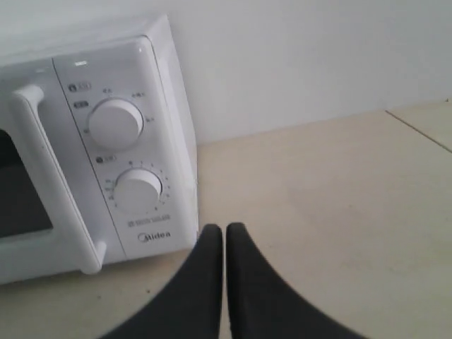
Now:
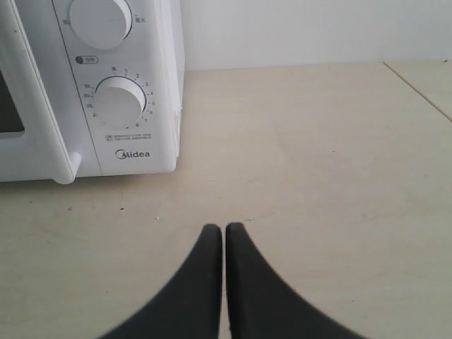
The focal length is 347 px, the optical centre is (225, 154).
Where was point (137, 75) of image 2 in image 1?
[152, 165]
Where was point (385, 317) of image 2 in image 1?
out of view
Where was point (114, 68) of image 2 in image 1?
[130, 162]
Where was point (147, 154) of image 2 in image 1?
[168, 233]
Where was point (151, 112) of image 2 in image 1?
[167, 195]
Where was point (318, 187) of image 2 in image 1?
[338, 247]
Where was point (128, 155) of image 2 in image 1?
[149, 237]
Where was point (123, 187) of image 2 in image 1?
[147, 269]
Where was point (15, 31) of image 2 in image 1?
[43, 147]
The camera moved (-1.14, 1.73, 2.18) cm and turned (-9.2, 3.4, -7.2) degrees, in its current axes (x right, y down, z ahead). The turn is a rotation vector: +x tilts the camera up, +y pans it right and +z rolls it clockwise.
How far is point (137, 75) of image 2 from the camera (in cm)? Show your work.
In image 1: (152, 165)
Lens distortion: small
Without the rotation = (152, 165) rotated by (9.2, -3.4, 7.2) degrees = (132, 98)
Shift in y = 98 − 75 = 23 px
Pixels from centre = 98 − 154 = -56 px
Depth = (focal length × move down − pixels from centre × move ahead) / shift = (347 × 1.73 − (-56) × 2.18) / 23 = (600.31 − (-122.08)) / 23 = 722.39 / 23 = 31.4 cm
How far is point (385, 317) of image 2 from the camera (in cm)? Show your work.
In image 1: out of view, so can't triangulate
Estimated depth ≈ 27.3 cm
